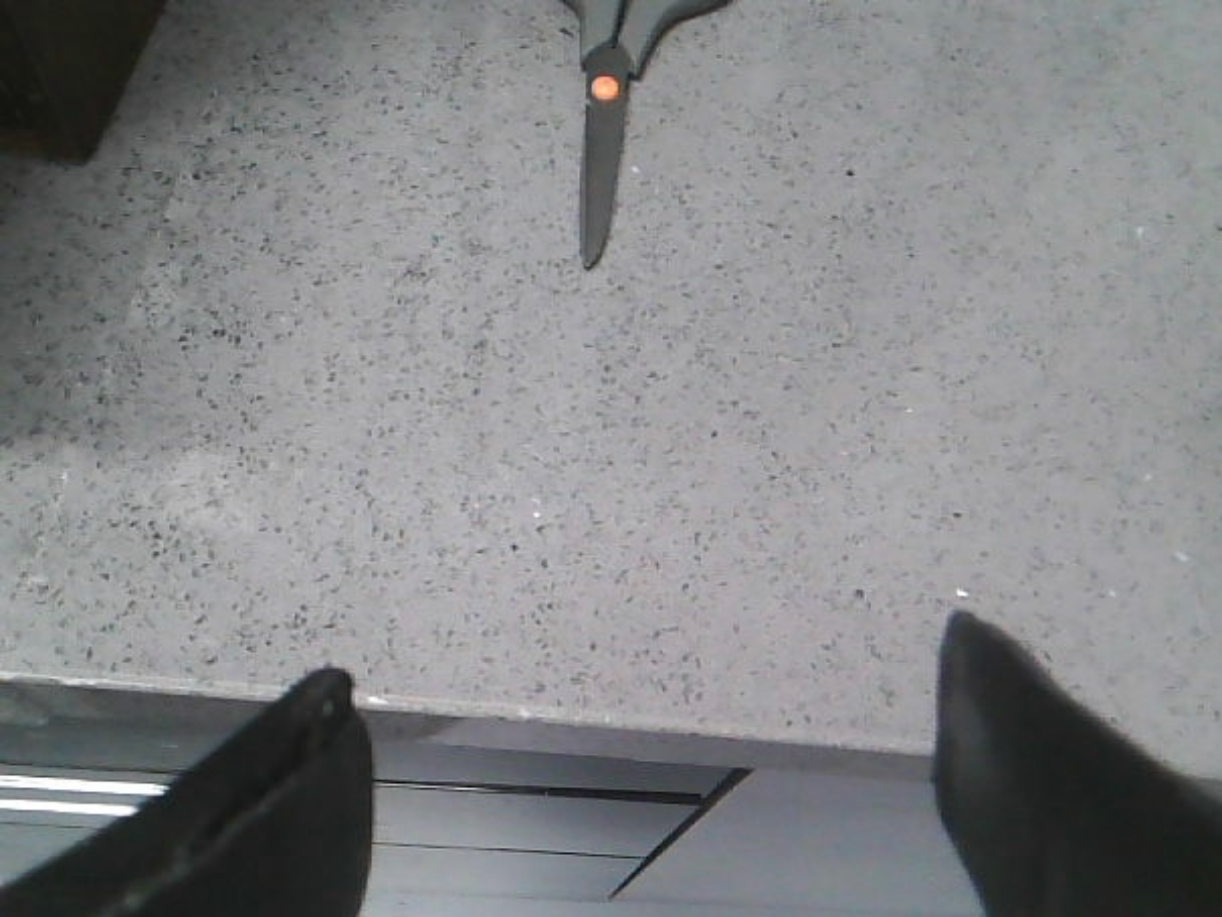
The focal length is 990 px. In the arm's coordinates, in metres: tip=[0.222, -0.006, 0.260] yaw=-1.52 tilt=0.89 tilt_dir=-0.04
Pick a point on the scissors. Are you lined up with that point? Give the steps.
Scissors: pixel (608, 45)
Going straight down, the gripper lands at: (599, 901)
Offset right in the image ≈ 0.002 m
Offset up in the image ≈ 0.303 m
Image right, in the arm's axes = (cos(yaw), sin(yaw)) = (cos(-1.52), sin(-1.52)) = (0.051, -0.999)
Image up, in the arm's axes = (-sin(yaw), cos(yaw)) = (0.999, 0.051)
Move = offset right · image right + offset up · image up = 0.002 · (0.051, -0.999) + 0.303 · (0.999, 0.051) = (0.303, 0.013) m
New position = tip + move = (0.222, -0.006) + (0.303, 0.013) = (0.525, 0.007) m
Distance to move = √(0.303² + 0.013²) = 0.303 m
Lined up (within 0.02 m)? 0.303 ≥ 0.02, so no
